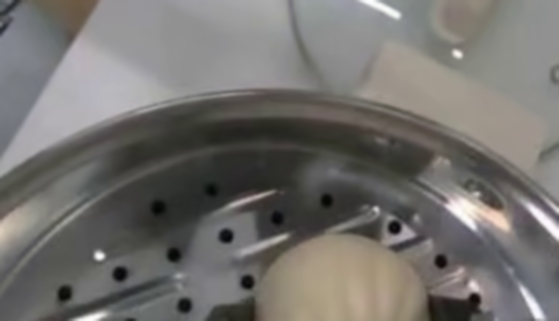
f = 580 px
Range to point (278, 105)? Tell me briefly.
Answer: In camera coordinates, point (278, 105) has a depth of 0.243 m.
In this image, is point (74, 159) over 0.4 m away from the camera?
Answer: no
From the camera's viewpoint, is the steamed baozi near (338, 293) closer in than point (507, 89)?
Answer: yes
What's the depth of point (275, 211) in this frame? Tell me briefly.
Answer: Measured from the camera, point (275, 211) is 0.277 m away.
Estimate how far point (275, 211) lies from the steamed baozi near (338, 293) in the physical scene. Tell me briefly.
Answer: The distance separating the steamed baozi near (338, 293) and point (275, 211) is roughly 0.069 m.
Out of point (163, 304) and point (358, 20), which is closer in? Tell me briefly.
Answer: Between point (163, 304) and point (358, 20), the one more in the foreground is point (163, 304).
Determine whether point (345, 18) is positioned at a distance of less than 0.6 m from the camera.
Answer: yes
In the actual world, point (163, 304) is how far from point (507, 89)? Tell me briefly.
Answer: Measured point to point, point (163, 304) and point (507, 89) are 0.315 m apart.
